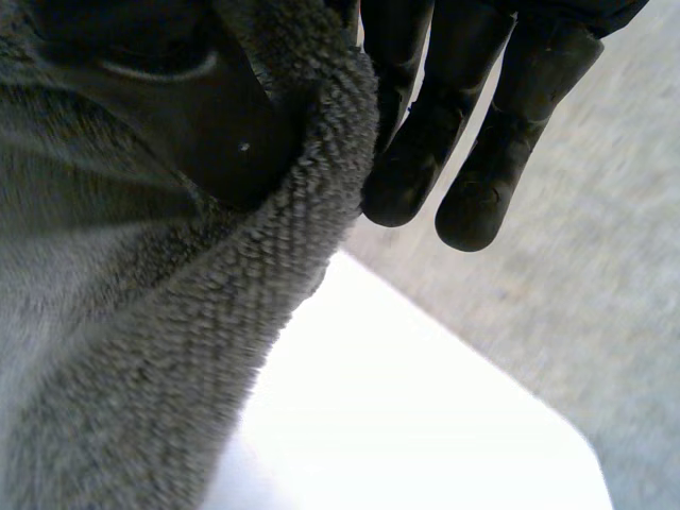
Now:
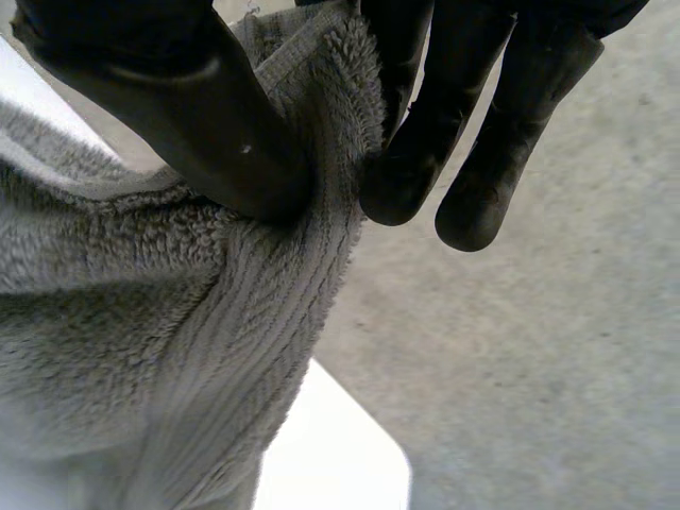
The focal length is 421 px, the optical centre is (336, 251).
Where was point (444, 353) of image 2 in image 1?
[617, 314]
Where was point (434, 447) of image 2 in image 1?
[617, 426]
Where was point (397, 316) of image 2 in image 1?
[551, 278]
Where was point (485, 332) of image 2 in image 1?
[668, 282]
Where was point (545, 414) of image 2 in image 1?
out of view
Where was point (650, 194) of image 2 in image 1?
out of view
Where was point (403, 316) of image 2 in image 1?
[558, 277]
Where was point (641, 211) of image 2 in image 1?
out of view
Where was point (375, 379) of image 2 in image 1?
[532, 355]
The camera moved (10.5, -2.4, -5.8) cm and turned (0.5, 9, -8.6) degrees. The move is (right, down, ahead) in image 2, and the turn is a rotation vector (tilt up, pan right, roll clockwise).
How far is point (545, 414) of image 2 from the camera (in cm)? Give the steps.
In image 1: out of view, so can't triangulate
Depth ≈ 68.4 cm
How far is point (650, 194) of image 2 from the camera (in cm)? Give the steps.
In image 1: out of view, so can't triangulate
Depth ≈ 60.3 cm
